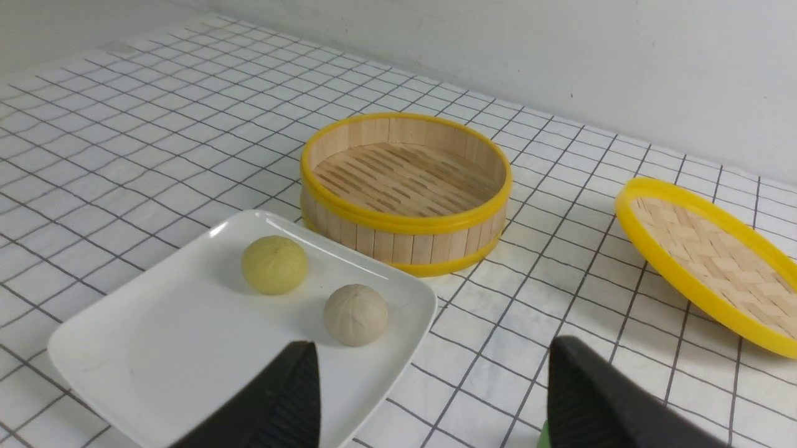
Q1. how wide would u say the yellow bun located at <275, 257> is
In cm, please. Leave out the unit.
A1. 5.6

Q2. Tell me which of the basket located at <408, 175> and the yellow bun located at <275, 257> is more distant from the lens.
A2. basket

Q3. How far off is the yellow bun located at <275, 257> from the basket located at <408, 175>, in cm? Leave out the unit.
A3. 21.1

